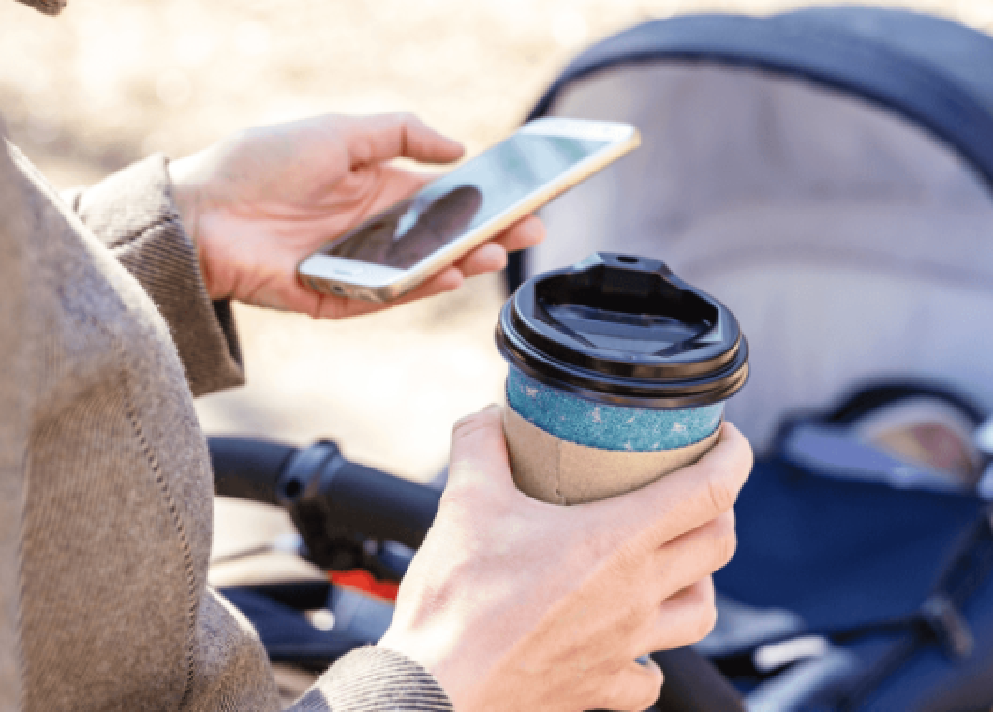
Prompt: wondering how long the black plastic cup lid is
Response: About 86 millimetres.

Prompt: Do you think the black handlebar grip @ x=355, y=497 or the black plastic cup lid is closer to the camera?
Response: The black plastic cup lid.

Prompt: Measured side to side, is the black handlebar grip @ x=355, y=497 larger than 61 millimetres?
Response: No.

